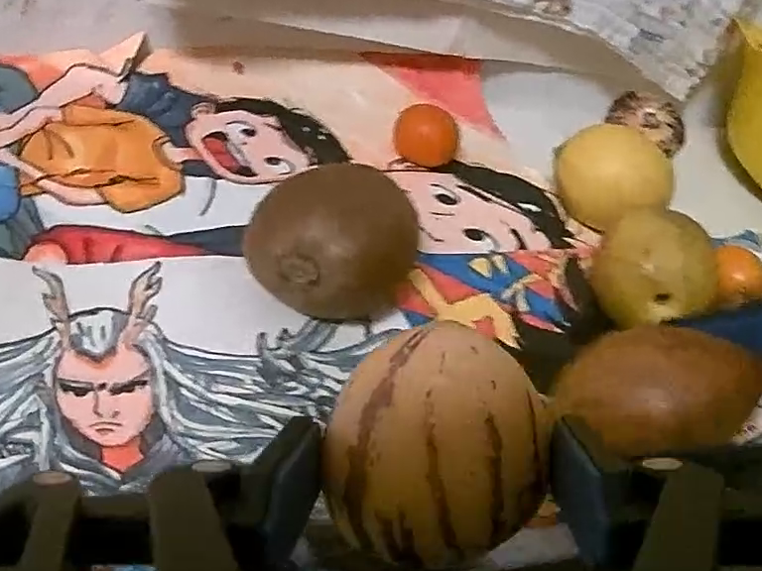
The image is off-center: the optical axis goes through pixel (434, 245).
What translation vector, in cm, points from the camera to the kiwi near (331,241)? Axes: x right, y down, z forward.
-3.3, -0.4, 22.8
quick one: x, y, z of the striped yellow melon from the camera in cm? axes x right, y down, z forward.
0.0, 3.7, 14.2
